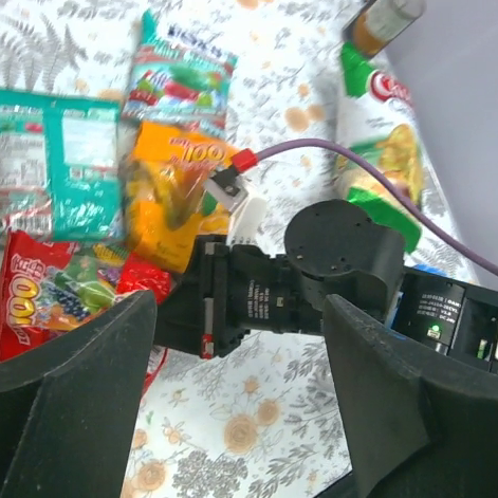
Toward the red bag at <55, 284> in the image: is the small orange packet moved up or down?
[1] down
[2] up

1

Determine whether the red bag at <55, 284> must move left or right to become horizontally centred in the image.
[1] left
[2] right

2

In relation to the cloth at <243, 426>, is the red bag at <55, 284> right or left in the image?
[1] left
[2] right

1

